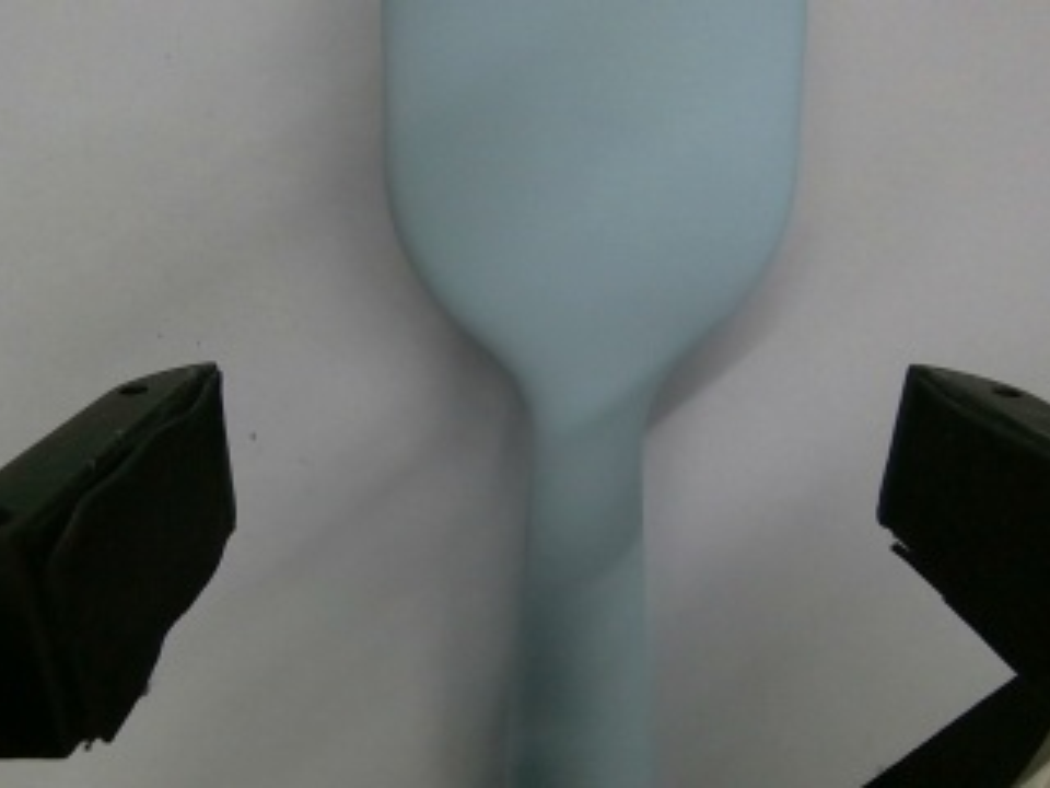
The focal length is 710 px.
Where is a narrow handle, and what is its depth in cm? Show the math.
Pixel: (582, 707)
Endpoints: (526, 592), (644, 592)
Apparent size = 644 - 526 = 118 px
Actual size ≈ 2.3 cm
Distance = focal length * actual size / apparent size = 710 * 2.3 / 118 = 13.8 cm
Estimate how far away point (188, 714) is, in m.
0.156
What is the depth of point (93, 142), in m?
0.149
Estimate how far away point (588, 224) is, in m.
0.119
